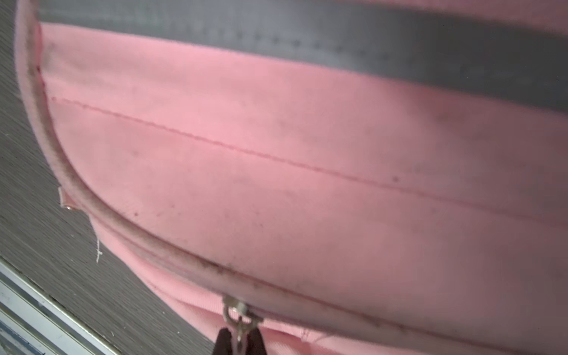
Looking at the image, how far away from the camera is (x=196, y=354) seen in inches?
8.36

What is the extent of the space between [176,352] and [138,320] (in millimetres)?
45

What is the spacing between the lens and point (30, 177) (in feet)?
0.611

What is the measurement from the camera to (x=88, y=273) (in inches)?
7.90

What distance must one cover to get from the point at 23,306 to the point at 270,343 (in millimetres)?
258

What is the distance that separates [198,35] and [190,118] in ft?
0.056

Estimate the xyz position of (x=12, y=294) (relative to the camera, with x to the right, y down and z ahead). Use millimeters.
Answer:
(-269, 108, 202)

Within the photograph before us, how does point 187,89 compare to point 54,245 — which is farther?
point 54,245

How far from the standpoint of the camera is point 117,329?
8.23 inches

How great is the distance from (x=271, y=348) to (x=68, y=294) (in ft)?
0.673

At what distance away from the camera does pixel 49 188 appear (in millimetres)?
188

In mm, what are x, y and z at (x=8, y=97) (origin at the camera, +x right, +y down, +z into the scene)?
(-226, -63, 176)

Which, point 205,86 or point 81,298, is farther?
point 81,298

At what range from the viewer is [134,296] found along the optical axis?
0.670ft

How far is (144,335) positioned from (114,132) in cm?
22.6

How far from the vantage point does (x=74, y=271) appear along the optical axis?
20.0cm

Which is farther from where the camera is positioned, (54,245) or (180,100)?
(54,245)

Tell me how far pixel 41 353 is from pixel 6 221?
5.29 inches

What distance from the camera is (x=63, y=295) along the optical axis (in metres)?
0.204

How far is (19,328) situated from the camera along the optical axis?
207 mm

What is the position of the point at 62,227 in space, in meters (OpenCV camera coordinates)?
(-0.198, 0.041, 0.194)
